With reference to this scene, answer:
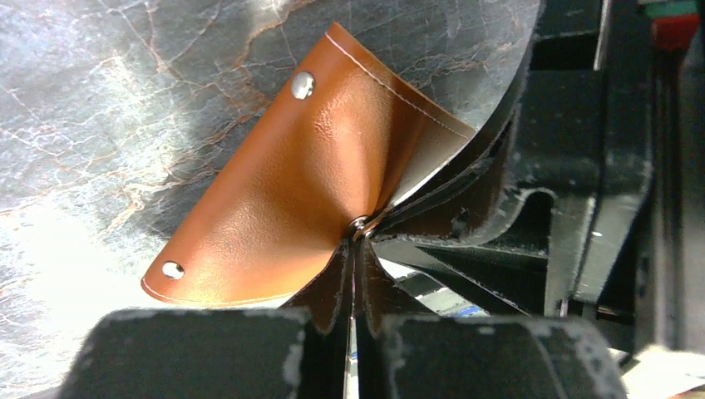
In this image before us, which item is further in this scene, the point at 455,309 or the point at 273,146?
the point at 455,309

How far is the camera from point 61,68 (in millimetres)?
81

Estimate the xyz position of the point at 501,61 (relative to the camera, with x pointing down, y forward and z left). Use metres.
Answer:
(-0.050, 0.127, -0.051)

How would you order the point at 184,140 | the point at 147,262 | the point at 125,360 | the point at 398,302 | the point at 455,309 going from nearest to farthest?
the point at 125,360 → the point at 398,302 → the point at 184,140 → the point at 147,262 → the point at 455,309

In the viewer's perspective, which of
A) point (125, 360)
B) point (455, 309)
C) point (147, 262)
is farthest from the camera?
point (455, 309)

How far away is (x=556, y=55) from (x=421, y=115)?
0.057 metres

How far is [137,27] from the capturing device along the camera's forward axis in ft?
0.264

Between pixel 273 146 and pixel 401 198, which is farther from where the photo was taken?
pixel 401 198

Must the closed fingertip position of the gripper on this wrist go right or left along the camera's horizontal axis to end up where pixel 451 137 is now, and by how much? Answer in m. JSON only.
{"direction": "right", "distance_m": 0.036}

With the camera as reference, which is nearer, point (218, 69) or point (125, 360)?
point (125, 360)

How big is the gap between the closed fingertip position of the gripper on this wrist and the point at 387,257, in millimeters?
16

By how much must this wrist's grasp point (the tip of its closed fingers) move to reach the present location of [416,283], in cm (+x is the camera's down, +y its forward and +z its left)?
(3.8, 9.6, -4.1)

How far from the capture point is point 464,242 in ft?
0.289

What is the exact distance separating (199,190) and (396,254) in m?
0.077

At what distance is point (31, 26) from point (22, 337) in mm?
129

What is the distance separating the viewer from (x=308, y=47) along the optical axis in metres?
0.098

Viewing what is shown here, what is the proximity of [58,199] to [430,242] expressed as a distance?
0.359ft

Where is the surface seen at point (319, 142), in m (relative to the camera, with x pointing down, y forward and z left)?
(-0.018, 0.113, 0.012)

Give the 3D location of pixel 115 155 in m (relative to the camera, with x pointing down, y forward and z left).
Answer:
(-0.013, 0.100, 0.068)

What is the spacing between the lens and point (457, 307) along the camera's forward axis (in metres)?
0.296

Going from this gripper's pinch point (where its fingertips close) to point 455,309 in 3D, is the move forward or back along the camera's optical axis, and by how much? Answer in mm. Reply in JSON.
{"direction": "forward", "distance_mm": 151}

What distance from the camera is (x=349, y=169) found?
124 millimetres

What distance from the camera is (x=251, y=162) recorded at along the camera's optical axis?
0.364 feet

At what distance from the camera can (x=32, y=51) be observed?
3.02 inches

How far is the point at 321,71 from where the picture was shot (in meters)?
0.100

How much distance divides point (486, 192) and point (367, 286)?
0.124ft

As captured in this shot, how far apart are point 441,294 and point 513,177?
8.92 inches
